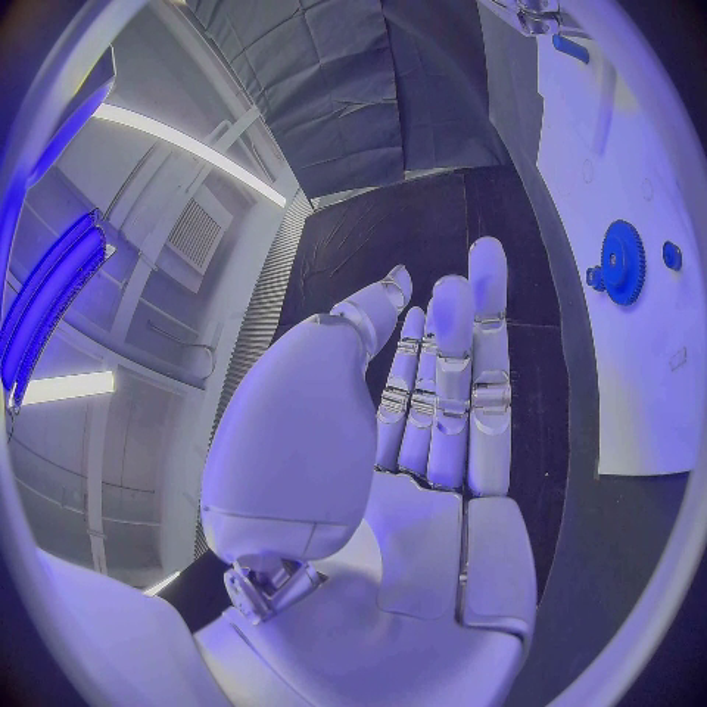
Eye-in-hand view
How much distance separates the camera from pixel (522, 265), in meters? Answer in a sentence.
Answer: Its depth is about 0.639 m.
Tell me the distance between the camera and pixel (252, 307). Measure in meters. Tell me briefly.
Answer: Maybe 1.277 m.
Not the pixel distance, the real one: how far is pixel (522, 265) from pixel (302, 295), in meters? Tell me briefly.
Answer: Roughly 1.082 m in a straight line.
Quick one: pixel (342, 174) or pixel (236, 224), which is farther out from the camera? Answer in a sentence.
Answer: I'd go with pixel (236, 224).
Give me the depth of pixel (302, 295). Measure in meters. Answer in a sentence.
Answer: It's 1.068 m away.
